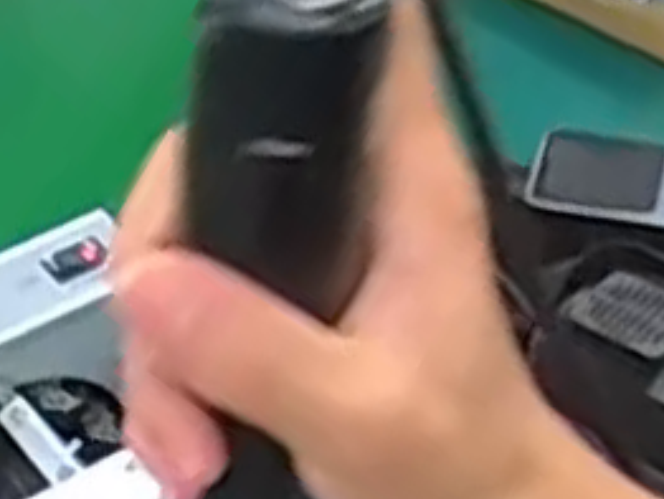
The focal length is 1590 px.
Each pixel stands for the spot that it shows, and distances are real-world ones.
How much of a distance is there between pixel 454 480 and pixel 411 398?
23mm

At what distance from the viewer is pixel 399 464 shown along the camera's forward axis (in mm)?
317

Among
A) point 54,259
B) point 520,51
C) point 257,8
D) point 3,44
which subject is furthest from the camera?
point 3,44

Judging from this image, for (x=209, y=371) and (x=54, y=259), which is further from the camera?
(x=54, y=259)

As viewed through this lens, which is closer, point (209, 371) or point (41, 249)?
point (209, 371)

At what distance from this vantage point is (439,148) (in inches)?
12.86

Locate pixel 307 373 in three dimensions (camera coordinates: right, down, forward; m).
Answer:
(-0.005, 0.023, 0.300)

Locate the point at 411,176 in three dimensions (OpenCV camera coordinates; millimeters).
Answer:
(16, -15, 321)

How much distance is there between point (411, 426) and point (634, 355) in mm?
334

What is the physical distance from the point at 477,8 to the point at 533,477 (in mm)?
602

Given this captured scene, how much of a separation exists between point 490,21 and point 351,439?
2.069 ft

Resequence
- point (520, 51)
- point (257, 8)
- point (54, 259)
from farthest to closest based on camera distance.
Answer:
point (520, 51), point (54, 259), point (257, 8)

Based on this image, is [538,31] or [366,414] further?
[538,31]

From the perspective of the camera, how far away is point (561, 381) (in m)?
0.632

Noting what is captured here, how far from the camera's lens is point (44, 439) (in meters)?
0.479

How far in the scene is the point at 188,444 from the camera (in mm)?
333

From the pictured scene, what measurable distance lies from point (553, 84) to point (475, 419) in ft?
1.876

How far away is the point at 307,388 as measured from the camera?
0.301 metres

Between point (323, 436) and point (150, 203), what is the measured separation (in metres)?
0.060

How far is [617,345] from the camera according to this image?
2.072ft

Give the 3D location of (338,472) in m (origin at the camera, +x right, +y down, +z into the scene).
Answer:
(0.001, 0.044, 0.315)

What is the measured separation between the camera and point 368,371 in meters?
0.305

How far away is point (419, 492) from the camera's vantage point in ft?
1.063
